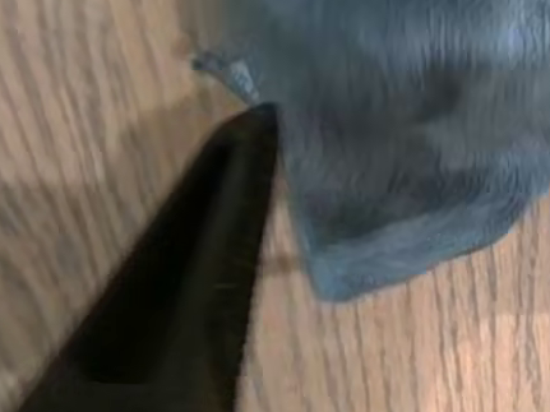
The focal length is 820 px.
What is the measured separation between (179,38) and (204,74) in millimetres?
11

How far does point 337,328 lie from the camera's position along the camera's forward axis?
0.825 ft

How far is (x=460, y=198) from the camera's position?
226 mm

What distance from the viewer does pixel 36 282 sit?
0.802ft

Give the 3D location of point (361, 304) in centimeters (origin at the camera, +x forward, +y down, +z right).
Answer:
(24.8, 2.9, 2.6)

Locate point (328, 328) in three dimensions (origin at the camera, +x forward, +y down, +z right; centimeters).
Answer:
(25.1, 3.6, 1.7)

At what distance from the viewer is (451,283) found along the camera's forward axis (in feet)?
0.802

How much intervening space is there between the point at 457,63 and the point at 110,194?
0.099 meters

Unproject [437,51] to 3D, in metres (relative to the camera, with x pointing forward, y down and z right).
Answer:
(0.200, -0.039, 0.040)

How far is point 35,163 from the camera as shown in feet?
0.751

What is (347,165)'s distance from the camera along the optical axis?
0.222 metres

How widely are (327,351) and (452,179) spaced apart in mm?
69

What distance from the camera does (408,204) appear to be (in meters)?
0.227

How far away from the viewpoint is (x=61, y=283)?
0.802 ft

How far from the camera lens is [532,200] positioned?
23.0 centimetres

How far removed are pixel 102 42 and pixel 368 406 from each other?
0.447 feet

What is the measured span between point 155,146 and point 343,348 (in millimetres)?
84

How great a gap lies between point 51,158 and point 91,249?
0.028 m
